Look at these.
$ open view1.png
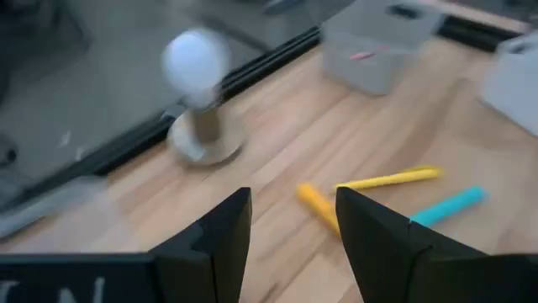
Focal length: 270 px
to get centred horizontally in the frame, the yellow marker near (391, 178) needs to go left.
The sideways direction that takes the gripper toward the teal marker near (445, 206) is right.
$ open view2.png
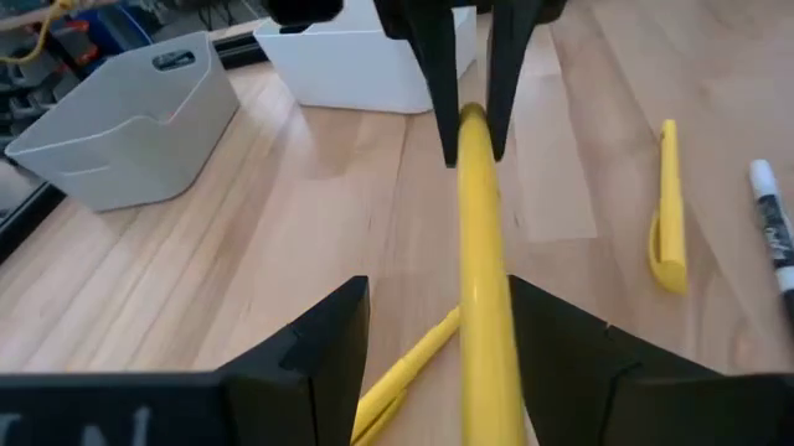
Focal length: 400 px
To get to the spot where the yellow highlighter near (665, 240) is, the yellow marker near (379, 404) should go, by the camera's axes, 150 millimetres right, 78 millimetres up and 17 millimetres forward.
